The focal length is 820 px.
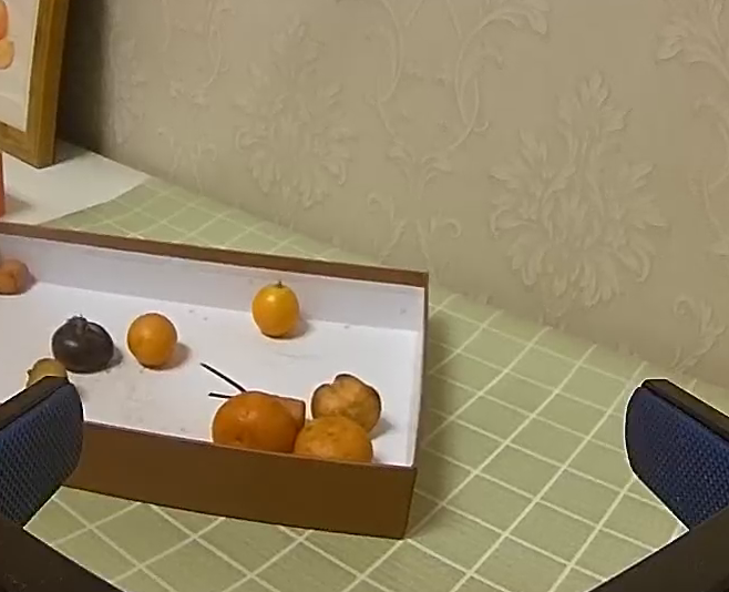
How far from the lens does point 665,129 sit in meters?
0.522

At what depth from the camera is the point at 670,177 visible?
53.0cm

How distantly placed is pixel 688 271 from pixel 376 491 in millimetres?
290

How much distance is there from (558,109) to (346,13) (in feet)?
0.643

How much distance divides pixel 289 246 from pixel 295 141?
0.102 m

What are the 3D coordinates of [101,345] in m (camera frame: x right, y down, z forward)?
(-0.162, 0.033, 0.498)

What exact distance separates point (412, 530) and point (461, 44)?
356mm

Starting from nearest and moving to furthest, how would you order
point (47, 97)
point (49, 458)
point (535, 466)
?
point (49, 458) → point (535, 466) → point (47, 97)

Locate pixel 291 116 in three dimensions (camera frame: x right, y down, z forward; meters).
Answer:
(-0.063, -0.154, 0.708)

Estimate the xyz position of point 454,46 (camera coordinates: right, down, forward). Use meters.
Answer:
(0.068, -0.184, 0.595)

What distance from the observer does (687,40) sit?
1.614 feet

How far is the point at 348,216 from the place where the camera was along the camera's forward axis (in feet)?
2.320

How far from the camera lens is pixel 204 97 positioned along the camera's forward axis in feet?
2.502

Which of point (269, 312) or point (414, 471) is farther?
point (269, 312)

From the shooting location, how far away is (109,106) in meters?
0.856

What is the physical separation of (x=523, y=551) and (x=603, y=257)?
25.7 centimetres

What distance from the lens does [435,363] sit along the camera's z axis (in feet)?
1.800

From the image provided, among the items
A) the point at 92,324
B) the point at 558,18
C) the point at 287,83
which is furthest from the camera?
the point at 287,83

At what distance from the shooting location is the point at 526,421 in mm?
497

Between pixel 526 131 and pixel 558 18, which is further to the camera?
pixel 526 131

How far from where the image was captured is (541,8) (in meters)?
0.544

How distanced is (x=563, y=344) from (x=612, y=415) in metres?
0.082

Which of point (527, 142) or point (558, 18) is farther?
point (527, 142)
